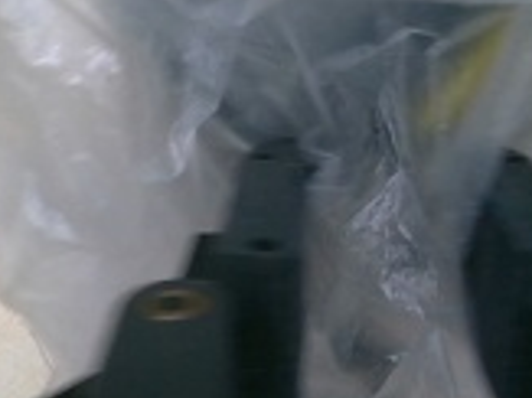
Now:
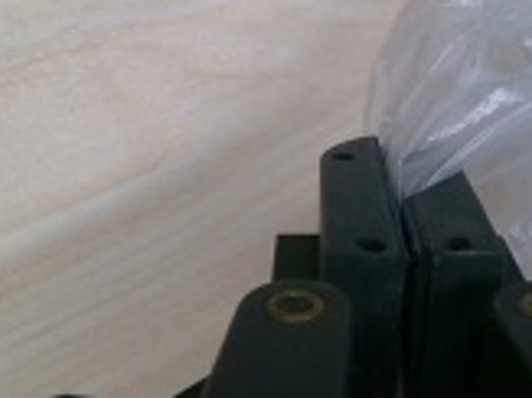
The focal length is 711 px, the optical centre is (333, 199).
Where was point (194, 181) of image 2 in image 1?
out of view
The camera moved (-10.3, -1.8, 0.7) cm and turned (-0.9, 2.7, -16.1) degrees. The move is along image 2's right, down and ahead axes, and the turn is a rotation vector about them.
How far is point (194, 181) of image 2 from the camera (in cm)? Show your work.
Match in image 1: out of view, so can't triangulate
Estimated depth ≈ 13.9 cm
